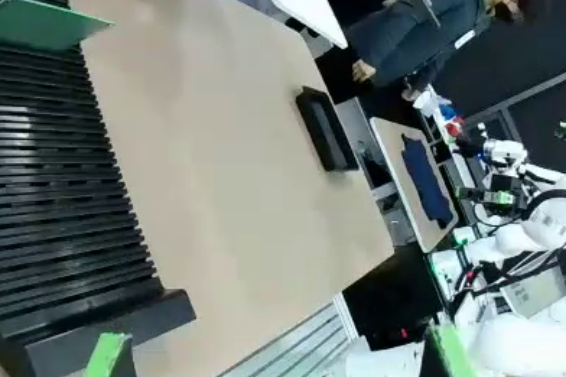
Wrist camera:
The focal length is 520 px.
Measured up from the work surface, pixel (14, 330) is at 2.1 cm.
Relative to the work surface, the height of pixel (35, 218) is 2.1 cm.
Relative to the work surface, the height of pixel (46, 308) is 2.1 cm.
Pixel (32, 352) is 4.2 cm above the work surface.
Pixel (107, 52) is 0.0 cm above the work surface.
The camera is 32.9 cm above the work surface.
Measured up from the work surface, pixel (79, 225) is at 2.2 cm.
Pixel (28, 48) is 2.0 cm above the work surface.
